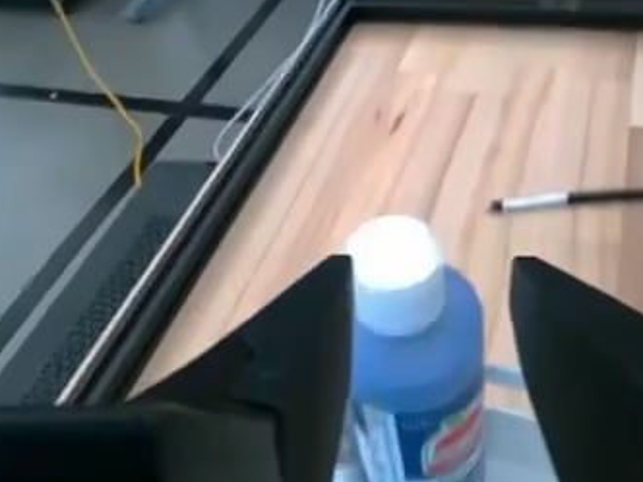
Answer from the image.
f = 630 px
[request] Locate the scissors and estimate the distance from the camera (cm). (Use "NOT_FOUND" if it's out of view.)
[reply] NOT_FOUND
